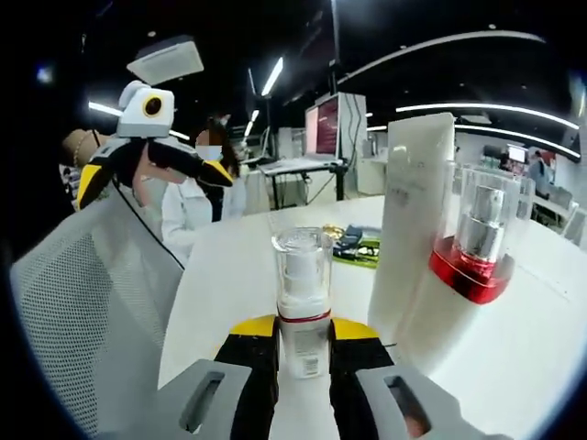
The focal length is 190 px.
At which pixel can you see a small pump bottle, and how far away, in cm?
(303, 303), 8.6 cm

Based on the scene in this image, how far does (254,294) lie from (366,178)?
369.7cm

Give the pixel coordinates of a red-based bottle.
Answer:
[479,240]

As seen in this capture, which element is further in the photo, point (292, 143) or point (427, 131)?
point (292, 143)

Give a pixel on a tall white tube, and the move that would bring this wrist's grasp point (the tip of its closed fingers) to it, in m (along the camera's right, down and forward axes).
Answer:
[415,229], offset (0.046, -0.054, -0.039)

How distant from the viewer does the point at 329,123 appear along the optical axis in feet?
2.02

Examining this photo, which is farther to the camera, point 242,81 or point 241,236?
point 242,81

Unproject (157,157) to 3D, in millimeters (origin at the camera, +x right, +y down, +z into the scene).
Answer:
(-195, -93, 186)

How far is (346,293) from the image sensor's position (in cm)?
23.0

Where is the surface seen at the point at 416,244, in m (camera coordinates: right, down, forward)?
(0.058, 0.008, 0.088)

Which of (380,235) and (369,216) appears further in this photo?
(369,216)

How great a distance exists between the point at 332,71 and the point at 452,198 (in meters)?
0.57

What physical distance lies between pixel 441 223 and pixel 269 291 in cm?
21.8

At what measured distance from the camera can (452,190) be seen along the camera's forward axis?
6.4 centimetres

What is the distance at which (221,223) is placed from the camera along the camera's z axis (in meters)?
0.52

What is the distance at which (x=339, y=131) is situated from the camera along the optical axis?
571 mm

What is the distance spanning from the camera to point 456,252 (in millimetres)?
61

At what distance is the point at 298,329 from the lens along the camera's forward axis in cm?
9.1

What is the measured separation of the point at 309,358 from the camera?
0.328 feet

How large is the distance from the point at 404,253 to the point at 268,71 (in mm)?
4049
